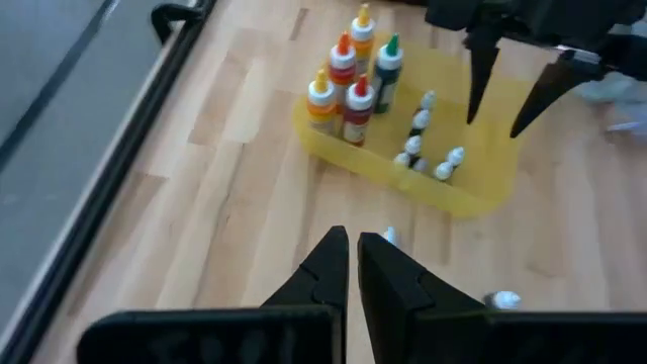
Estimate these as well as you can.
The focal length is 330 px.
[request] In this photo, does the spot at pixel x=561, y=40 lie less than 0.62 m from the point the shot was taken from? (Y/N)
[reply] Y.
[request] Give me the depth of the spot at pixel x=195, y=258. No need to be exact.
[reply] 0.37 m.
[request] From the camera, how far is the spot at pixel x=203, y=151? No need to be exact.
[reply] 0.43 m.
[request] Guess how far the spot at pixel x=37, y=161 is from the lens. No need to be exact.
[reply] 1.38 m.
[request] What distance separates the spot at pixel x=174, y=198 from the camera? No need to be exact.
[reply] 0.40 m.
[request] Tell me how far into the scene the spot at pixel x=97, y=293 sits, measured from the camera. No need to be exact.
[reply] 0.35 m.
